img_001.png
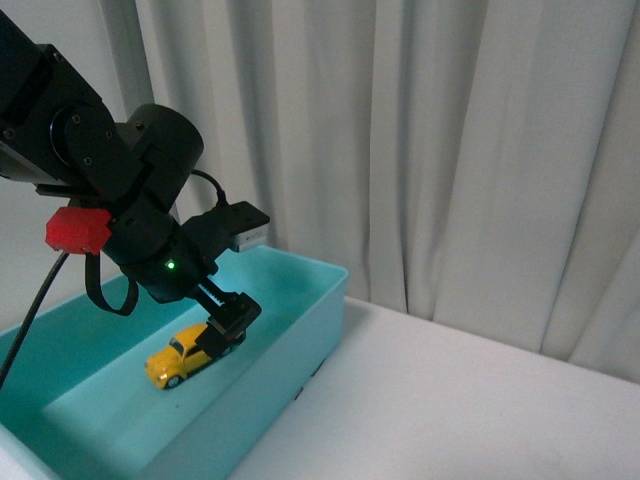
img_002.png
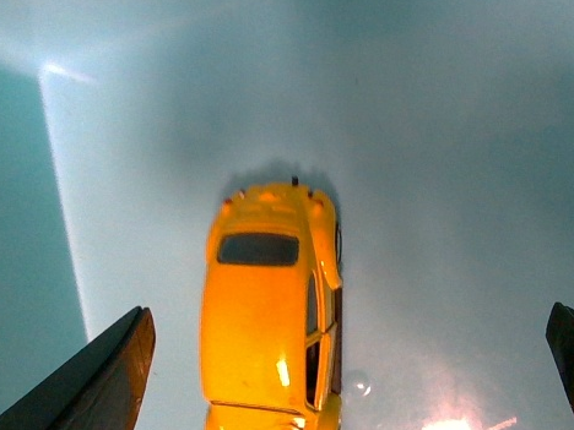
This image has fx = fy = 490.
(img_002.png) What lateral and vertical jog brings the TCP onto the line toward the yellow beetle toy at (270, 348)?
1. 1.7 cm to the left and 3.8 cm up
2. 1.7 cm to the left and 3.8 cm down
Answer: 2
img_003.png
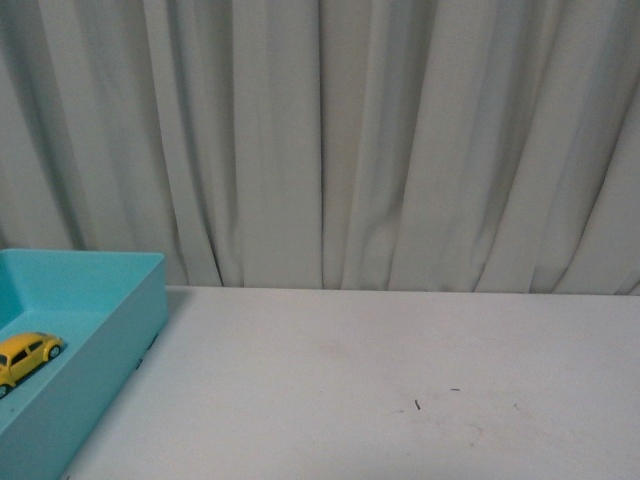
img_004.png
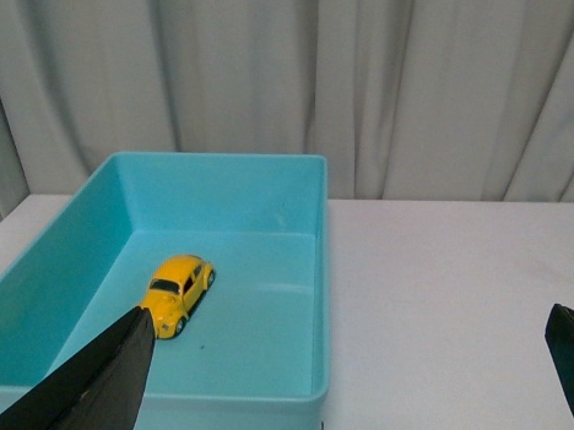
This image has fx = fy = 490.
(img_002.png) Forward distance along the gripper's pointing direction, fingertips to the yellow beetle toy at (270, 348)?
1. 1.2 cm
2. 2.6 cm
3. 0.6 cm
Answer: 2
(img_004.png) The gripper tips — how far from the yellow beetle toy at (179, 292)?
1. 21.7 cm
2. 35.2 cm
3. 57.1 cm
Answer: 2
